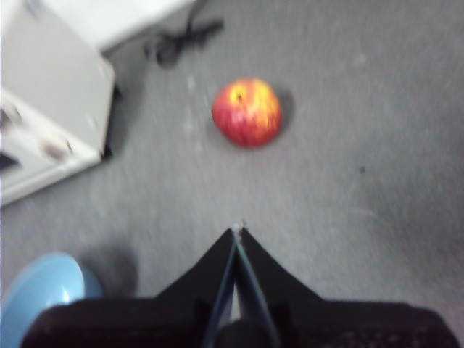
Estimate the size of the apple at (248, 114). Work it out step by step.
Real size: about 8.0 cm
Endpoints: (232, 82), (263, 144)
Size in pixels = sqrt((263 - 232)^2 + (144 - 82)^2) = 69 px
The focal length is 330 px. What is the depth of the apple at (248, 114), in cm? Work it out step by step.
Distance = focal length * real size / size in pixels = 330 * 8.0 / 69 = 38.3 cm
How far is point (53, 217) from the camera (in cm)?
47.8
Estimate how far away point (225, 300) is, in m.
0.096
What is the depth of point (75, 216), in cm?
46.0
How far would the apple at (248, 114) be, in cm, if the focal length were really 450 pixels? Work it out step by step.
Distance = focal length * real size / size in pixels = 450 * 8.0 / 69 = 52.2 cm
